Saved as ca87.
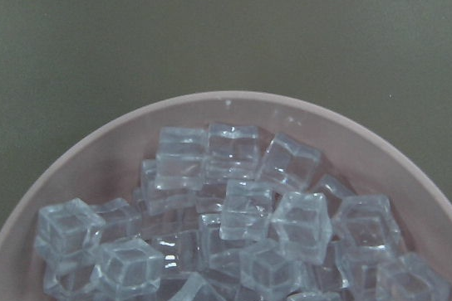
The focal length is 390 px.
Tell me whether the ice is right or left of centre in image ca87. right
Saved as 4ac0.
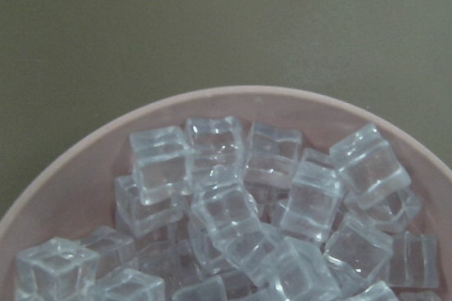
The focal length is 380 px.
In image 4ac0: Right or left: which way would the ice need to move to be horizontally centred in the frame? left
